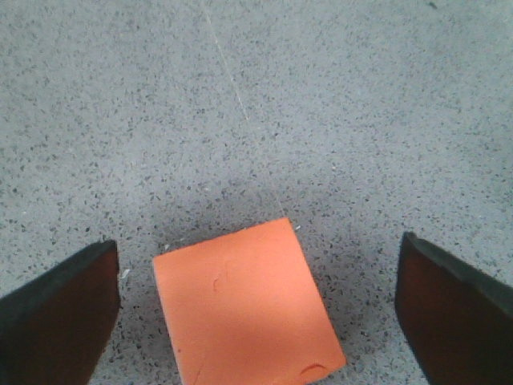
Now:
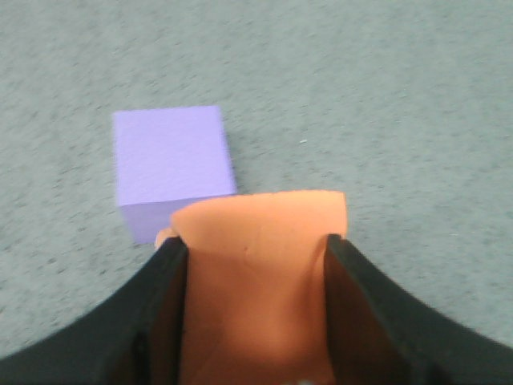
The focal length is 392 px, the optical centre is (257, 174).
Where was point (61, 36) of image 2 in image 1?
out of view
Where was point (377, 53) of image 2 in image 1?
[119, 37]
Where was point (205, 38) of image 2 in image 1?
out of view
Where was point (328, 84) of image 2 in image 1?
[36, 87]
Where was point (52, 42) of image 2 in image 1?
out of view
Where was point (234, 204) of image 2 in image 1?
moved
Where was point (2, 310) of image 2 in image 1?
out of view
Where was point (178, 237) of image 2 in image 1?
moved
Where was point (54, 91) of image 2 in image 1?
out of view
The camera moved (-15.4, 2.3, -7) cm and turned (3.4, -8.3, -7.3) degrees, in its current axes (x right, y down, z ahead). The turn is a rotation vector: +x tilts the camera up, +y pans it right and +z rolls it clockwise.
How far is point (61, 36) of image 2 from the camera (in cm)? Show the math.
In image 1: out of view, so can't triangulate
Estimated depth ~ 33.2 cm
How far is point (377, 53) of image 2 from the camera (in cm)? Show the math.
In image 1: (119, 37)
Lens distortion: small
Corrected for the turn = (119, 37) rotated by (-3.4, 8.3, 7.3) degrees = (198, 55)
Parallax in x = 198 - 377 = -179 px
Pixels from centre = 198 - 257 = -59 px
Depth = (focal length * move right - pixels from centre * move ahead) / parallax = (392 * (-15.4) - (-59) * (-7)) / (-179) = (-6036.8 - 413) / (-179) = -6449.8 / (-179) = 36.0 cm
